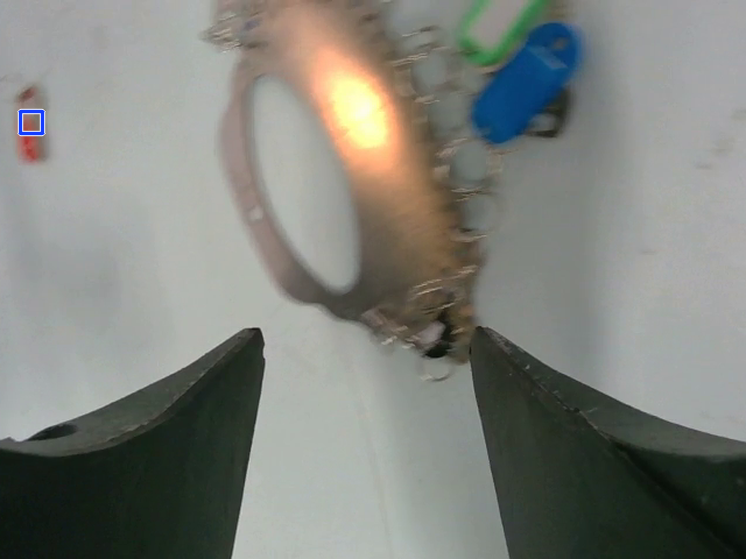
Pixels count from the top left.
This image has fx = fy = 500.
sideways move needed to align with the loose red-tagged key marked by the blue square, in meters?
Left by 0.233 m.
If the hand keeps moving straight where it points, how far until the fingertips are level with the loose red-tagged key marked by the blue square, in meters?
0.219 m.
